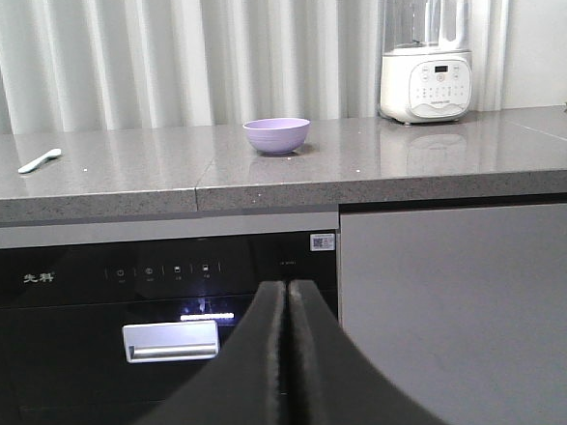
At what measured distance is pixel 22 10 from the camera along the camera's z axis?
4.235 ft

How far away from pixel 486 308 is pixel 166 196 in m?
0.57

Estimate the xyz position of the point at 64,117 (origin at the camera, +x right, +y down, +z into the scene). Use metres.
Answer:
(-0.611, -0.266, 1.344)

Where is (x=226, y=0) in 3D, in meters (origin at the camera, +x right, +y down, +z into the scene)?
(-0.150, -0.562, 1.257)

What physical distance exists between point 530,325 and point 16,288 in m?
0.87

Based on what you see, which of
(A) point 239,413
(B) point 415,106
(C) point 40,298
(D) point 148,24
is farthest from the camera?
(D) point 148,24

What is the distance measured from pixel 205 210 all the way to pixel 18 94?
901 mm

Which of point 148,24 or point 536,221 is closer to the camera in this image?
point 536,221

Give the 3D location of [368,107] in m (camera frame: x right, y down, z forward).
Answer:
(0.241, -0.298, 1.348)

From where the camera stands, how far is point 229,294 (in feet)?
2.70

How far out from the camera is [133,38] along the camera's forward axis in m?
1.30

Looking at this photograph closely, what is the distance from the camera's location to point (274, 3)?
1251 millimetres

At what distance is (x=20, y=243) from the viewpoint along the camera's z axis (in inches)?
30.82

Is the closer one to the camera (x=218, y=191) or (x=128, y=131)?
(x=218, y=191)

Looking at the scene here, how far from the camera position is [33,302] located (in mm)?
822

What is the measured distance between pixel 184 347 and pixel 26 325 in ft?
0.88

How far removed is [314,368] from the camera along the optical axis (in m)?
0.08

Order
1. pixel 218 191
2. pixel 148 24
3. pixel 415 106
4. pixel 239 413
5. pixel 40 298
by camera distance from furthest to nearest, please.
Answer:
pixel 148 24 → pixel 415 106 → pixel 40 298 → pixel 218 191 → pixel 239 413

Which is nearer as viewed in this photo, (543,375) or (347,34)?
(543,375)

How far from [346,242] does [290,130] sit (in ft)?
0.80

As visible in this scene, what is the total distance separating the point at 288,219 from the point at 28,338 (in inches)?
19.51

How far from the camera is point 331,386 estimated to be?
7.4 cm

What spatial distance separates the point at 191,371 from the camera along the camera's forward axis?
873mm
